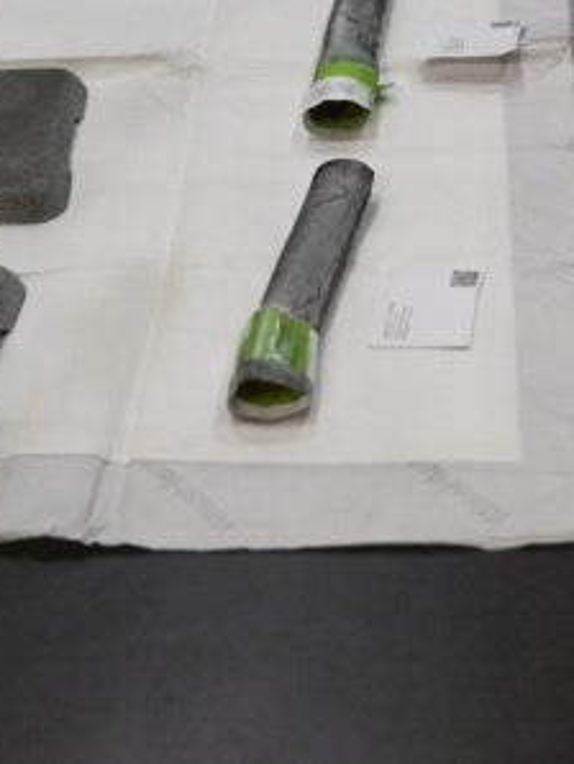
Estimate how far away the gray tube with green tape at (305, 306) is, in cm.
175.0
